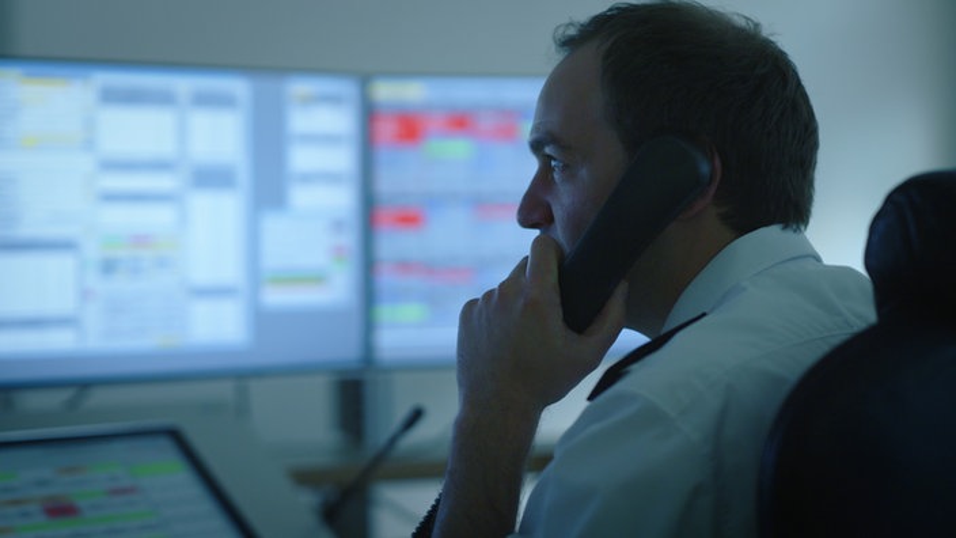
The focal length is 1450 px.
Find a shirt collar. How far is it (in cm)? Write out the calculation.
Position in the image: (738, 268)
Opposite edges: (662, 329), (800, 232)
Size in pixels = sqrt((800 - 662)**2 + (329 - 232)**2) = 169 px
True size ~ 13.5 cm
Depth = focal length * true size / size in pixels = 1450 * 13.5 / 169 = 115.8 cm
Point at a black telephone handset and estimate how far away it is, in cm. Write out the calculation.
Position in the image: (630, 223)
Opposite edges: (564, 317), (690, 143)
Size in pixels = sqrt((690 - 564)**2 + (317 - 143)**2) = 215 px
True size ~ 17.3 cm
Depth = focal length * true size / size in pixels = 1450 * 17.3 / 215 = 116.7 cm
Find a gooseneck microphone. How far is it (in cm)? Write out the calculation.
Position in the image: (368, 469)
Opposite edges: (323, 519), (421, 406)
Size in pixels = sqrt((421 - 323)**2 + (519 - 406)**2) = 150 px
True size ~ 15.8 cm
Depth = focal length * true size / size in pixels = 1450 * 15.8 / 150 = 152.7 cm
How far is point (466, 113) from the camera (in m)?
1.916
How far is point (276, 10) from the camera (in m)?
1.967
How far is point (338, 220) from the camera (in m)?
1.845
